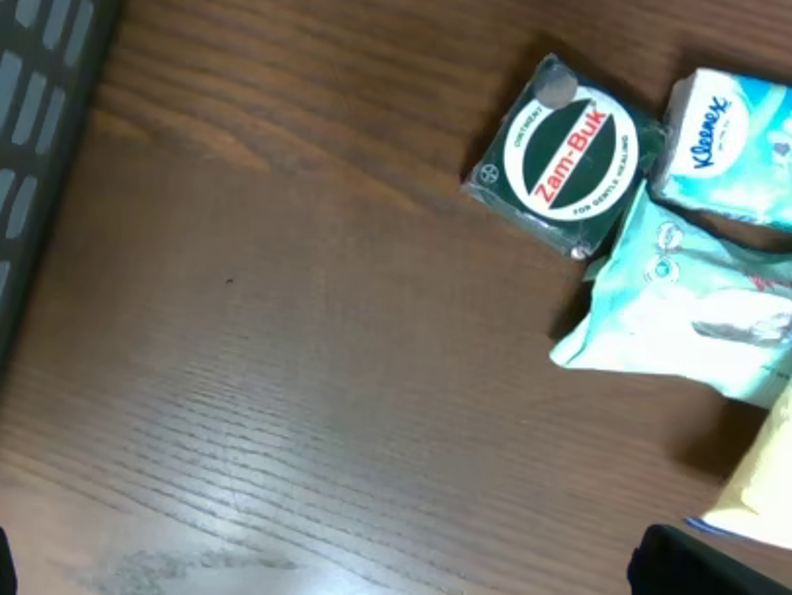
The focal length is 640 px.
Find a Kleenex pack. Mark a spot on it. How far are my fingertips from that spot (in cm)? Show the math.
Where the fingertips would meet: pixel (309, 565), depth ≈ 9.5 cm
Kleenex pack: pixel (765, 143), depth ≈ 25.8 cm
Forward = object depth - fingertip depth = 25.8 - 9.5 = 16.3 cm
Right of the fingertips ≈ 18.5 cm
Down from the fingertips ≈ -11.4 cm
Total distance = sqrt(forward^2 + right^2 + down^2) = sqrt(16.3^2 + 18.5^2 + (-11.4)^2) = 27.2 cm
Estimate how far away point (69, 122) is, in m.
0.274
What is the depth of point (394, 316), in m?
0.301
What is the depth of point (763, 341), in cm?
25.9
